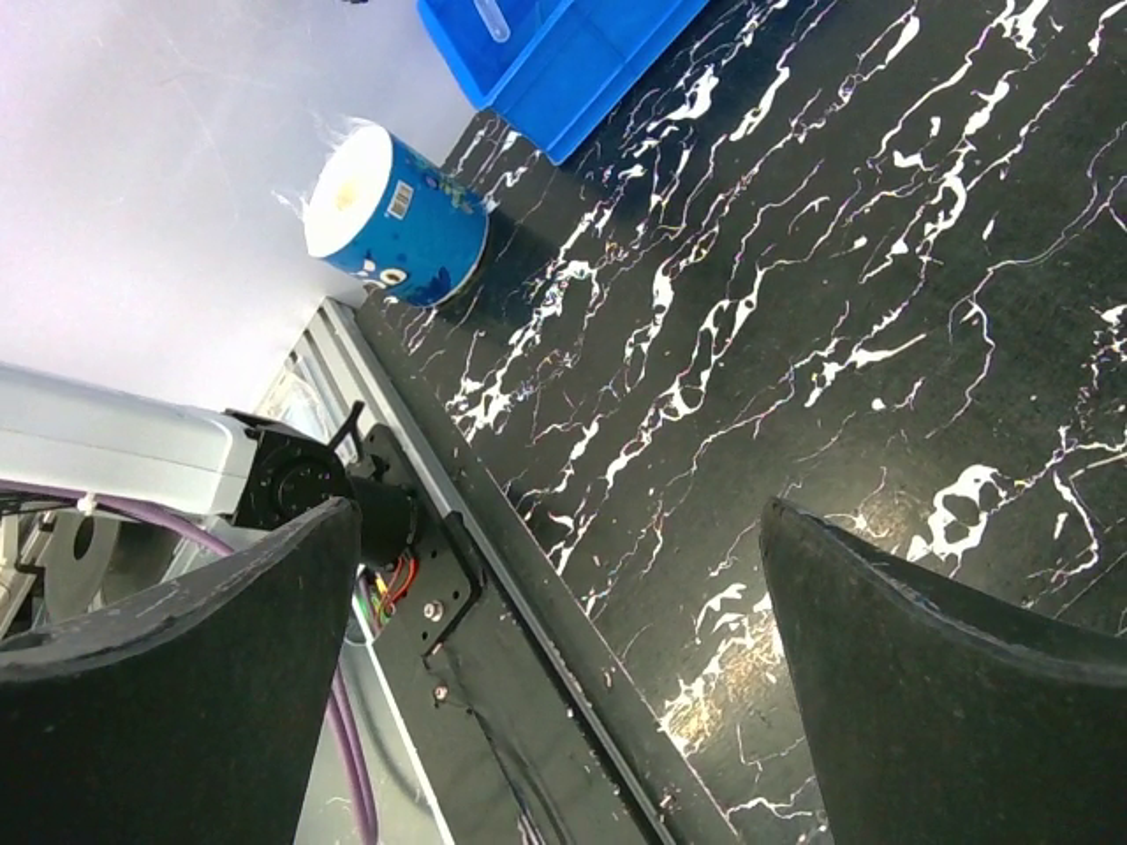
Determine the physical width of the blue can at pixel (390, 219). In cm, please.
13.9 centimeters
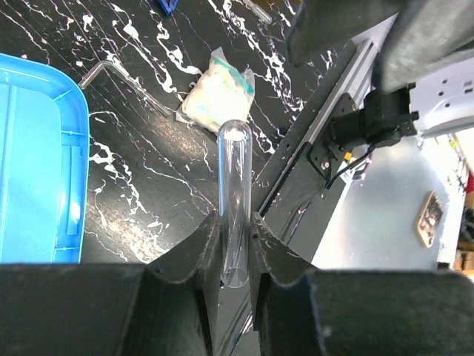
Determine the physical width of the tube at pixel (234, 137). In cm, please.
1.2 centimeters
